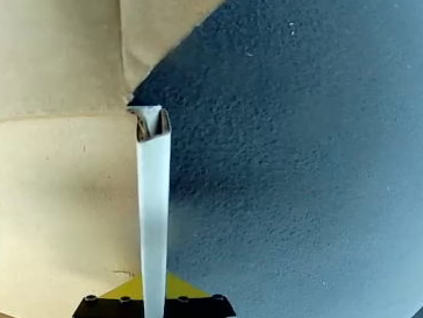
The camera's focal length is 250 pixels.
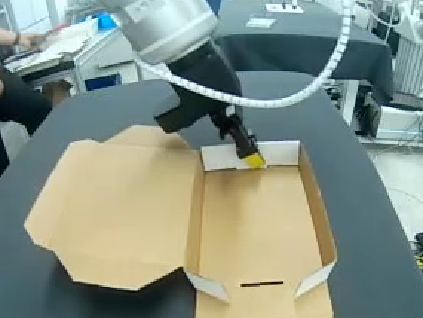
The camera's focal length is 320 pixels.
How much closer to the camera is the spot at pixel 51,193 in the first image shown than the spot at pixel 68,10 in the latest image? 372.3 centimeters.
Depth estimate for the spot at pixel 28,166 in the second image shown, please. About 56.5 centimeters.
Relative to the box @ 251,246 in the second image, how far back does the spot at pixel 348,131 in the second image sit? About 19.5 centimeters.
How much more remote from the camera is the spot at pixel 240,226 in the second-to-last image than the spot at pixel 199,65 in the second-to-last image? About 2.5 centimeters.
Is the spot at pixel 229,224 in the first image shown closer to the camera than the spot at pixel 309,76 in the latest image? Yes.
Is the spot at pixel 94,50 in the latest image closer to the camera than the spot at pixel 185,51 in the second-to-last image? No.
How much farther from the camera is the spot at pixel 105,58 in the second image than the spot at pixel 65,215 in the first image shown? 340.5 centimeters.
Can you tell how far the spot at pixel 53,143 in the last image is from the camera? About 62.2 centimeters.
